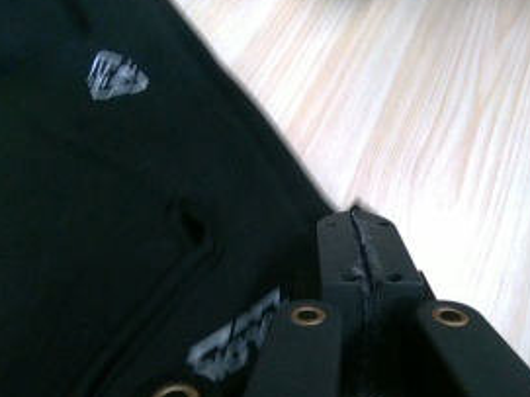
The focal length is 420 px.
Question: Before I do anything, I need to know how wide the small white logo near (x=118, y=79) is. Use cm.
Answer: I'd say 1.7 centimetres.

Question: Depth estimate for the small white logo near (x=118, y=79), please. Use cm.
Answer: It's about 13.9 centimetres away.

